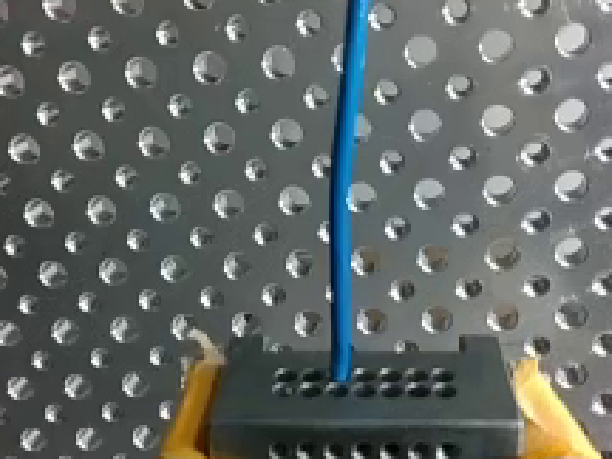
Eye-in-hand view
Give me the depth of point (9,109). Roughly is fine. Roughly 0.26 m
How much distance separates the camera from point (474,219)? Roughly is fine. Roughly 0.25 m
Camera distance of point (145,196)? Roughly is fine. Roughly 0.26 m
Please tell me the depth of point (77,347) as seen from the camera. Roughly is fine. Roughly 0.28 m
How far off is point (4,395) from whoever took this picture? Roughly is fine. Roughly 0.29 m
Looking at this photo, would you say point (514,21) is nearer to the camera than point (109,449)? Yes
